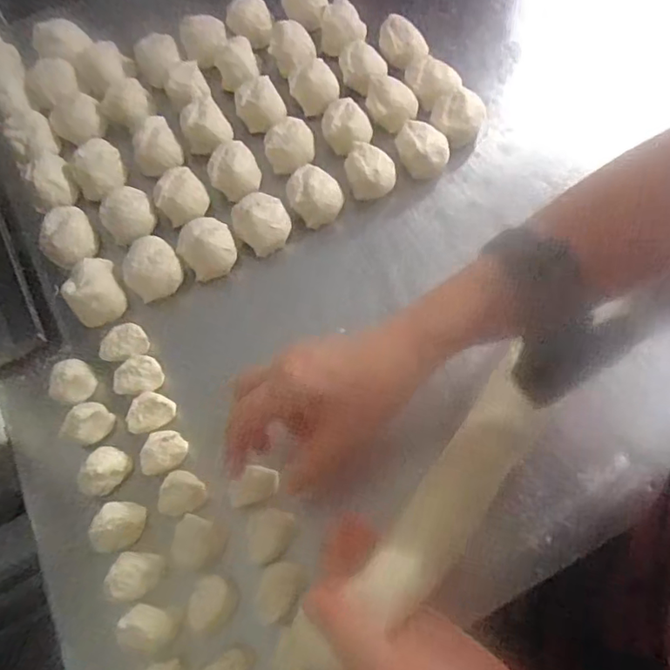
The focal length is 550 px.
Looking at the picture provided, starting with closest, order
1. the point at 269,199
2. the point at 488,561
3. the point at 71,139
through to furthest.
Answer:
the point at 488,561 → the point at 269,199 → the point at 71,139

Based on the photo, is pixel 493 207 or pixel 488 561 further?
pixel 493 207

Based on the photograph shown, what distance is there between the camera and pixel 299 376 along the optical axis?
32.2 cm

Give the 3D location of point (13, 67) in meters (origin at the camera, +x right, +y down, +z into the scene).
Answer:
(-0.344, -0.286, 0.585)

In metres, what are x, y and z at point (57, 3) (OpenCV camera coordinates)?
(-0.605, -0.723, 1.188)

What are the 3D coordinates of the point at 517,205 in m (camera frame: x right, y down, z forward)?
(0.174, -0.123, 0.522)

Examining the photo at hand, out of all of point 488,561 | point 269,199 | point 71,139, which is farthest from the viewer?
point 71,139

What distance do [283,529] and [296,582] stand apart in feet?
0.124

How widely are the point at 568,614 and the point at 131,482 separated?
13.20 inches

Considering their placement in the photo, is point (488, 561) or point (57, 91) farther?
point (57, 91)

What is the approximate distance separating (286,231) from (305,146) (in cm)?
9.1

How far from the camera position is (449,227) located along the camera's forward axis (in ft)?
1.678

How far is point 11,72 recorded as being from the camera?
22.86 inches

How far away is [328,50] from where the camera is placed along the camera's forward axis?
59.9 centimetres

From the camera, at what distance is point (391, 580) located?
0.312m

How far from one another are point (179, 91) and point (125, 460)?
366mm

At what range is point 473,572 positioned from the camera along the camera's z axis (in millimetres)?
392

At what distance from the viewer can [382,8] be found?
2.108 ft

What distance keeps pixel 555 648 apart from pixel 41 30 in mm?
742

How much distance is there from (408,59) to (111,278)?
37.8 cm

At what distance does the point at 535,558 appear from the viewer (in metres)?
0.395

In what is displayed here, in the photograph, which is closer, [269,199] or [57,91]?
[269,199]

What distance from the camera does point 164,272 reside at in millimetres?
471
